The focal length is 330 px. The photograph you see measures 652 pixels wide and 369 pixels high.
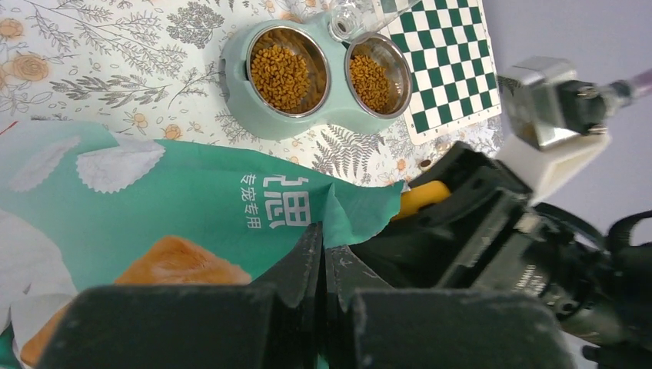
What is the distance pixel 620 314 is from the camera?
173mm

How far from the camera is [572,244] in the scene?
0.191 meters

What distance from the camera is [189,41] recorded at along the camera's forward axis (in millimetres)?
415

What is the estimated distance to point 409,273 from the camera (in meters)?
0.193

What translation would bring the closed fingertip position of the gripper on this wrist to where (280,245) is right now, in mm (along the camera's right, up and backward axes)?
(-21, -10, -13)

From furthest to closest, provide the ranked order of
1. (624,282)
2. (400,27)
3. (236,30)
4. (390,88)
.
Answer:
(400,27) > (390,88) > (236,30) > (624,282)

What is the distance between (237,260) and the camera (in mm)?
169

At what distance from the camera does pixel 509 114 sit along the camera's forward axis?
0.599ft

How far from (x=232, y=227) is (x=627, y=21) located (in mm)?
779

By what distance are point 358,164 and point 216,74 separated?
0.831 feet

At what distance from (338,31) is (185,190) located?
1.223 feet

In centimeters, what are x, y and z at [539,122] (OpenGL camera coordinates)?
(10.4, 3.2, -16.2)

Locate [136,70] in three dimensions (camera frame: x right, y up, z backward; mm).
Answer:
(-223, 137, -382)

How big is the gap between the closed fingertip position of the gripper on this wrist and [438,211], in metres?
0.065

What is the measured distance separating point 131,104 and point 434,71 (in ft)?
1.754

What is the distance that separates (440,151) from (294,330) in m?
0.644

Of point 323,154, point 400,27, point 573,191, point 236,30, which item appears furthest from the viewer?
point 573,191

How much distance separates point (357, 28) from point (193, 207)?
39.2 centimetres

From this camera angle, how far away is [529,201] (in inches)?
6.44

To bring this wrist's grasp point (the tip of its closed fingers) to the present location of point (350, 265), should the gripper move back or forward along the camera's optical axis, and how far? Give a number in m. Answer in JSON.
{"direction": "back", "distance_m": 0.055}

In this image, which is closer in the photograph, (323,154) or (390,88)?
(323,154)

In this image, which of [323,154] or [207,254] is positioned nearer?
[207,254]

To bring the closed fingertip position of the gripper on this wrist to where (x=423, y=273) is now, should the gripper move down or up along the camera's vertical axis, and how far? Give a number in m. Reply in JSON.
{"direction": "down", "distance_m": 0.030}

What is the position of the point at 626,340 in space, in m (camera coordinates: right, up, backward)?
(0.171, -0.088, -0.188)

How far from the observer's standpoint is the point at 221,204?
0.547 feet

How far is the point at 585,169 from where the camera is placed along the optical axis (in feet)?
2.241

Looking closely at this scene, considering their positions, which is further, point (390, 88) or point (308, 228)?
point (390, 88)
